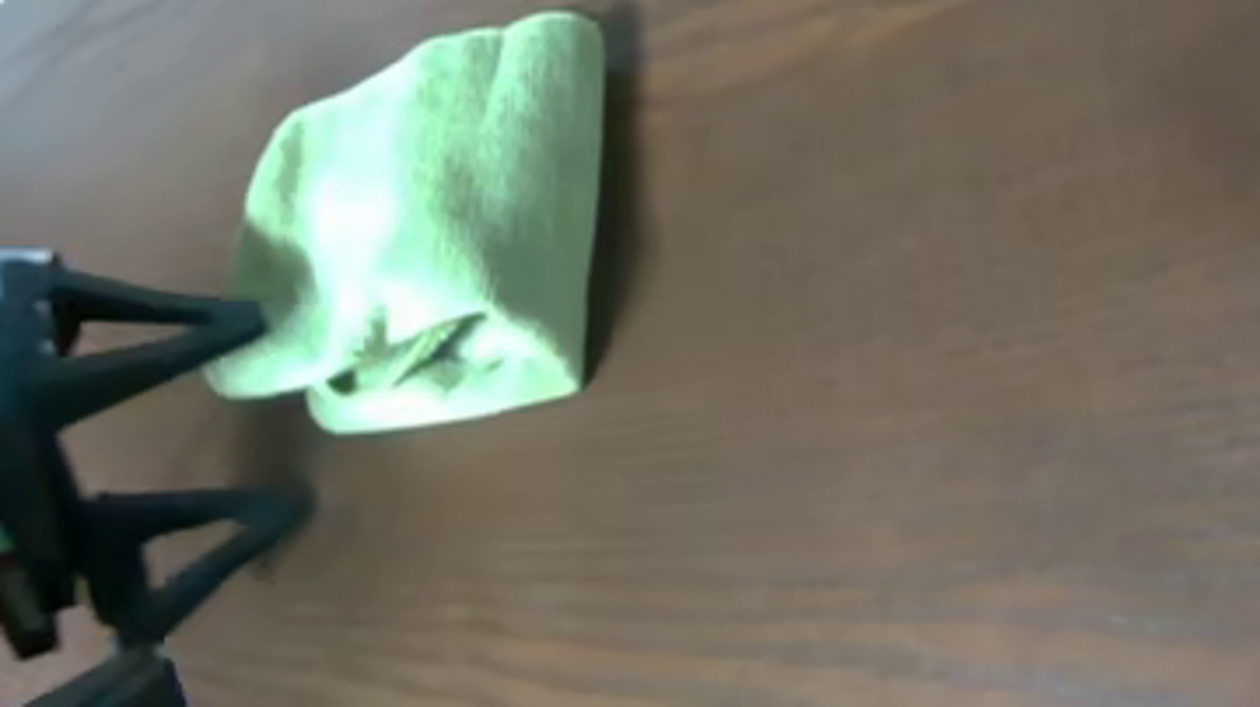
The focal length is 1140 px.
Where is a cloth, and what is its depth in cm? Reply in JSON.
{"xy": [425, 187], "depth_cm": 33.9}
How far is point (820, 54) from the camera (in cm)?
32.7
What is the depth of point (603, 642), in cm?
31.9
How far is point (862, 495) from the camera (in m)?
0.280
